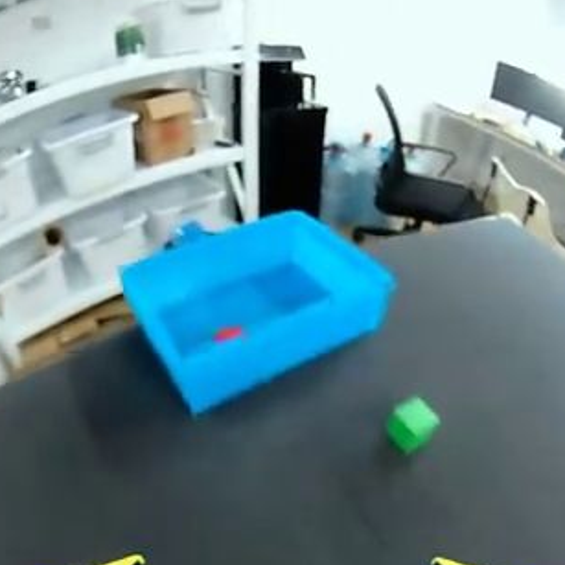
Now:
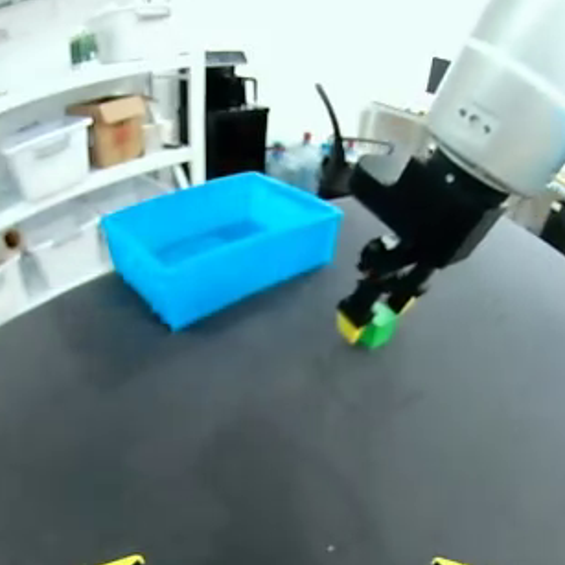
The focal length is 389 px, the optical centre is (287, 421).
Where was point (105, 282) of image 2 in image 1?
[131, 340]
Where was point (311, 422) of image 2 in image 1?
[329, 544]
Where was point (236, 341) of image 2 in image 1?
[261, 435]
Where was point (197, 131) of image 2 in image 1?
[251, 130]
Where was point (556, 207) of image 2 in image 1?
out of view
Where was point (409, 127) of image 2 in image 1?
[472, 135]
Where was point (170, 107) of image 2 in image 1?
[223, 103]
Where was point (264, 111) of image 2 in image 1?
[322, 110]
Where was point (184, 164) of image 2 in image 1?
[238, 164]
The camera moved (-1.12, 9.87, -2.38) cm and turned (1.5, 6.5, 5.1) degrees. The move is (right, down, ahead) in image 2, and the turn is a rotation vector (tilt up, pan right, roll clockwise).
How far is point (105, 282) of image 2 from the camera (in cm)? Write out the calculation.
In image 1: (131, 340)
Lens distortion: too large to triangulate
Depth by eye: about 40.1 cm
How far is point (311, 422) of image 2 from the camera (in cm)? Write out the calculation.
In image 1: (329, 544)
Lens distortion: too large to triangulate
Depth by eye: about 30.7 cm
